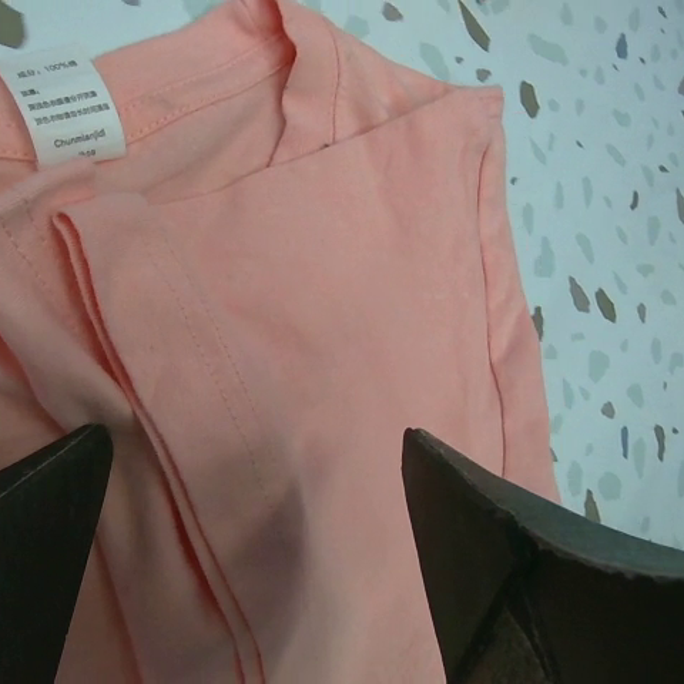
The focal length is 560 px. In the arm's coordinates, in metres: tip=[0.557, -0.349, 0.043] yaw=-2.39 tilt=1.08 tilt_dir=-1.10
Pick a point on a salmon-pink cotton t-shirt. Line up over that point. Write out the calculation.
Salmon-pink cotton t-shirt: pixel (264, 292)
Where the gripper would land: (238, 438)
Offset right in the image: about 0.011 m
Offset up in the image: about 0.046 m
Image right, in the arm's axes = (cos(yaw), sin(yaw)) = (cos(-2.39), sin(-2.39)) = (-0.731, -0.683)
Image up, in the arm's axes = (-sin(yaw), cos(yaw)) = (0.683, -0.731)
Move = offset right * image right + offset up * image up = 0.011 * (-0.731, -0.683) + 0.046 * (0.683, -0.731) = (0.023, -0.041) m
New position = tip + move = (0.557, -0.349) + (0.023, -0.041) = (0.580, -0.390) m
Distance to move = sqrt(0.023^2 + (-0.041)^2) = 0.047 m
Lined up to begin with (within 0.02 m)? 0.047 >= 0.02, so no
